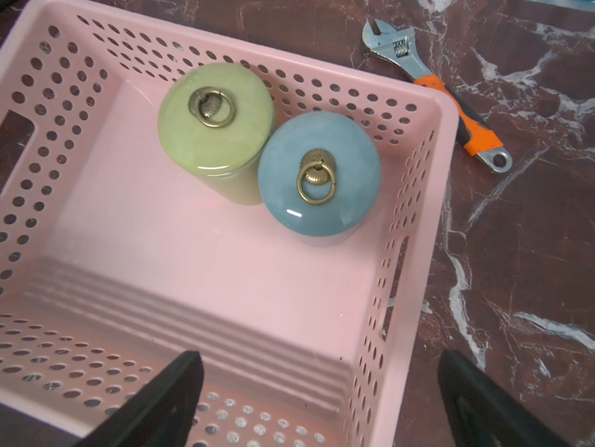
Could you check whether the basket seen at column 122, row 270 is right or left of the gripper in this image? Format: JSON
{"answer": "left"}
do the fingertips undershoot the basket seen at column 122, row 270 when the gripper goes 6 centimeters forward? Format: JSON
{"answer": true}
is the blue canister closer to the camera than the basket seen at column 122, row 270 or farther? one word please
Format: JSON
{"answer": "closer"}
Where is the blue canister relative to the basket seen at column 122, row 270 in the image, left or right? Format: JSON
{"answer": "right"}
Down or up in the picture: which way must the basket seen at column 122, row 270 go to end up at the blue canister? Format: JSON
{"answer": "up"}
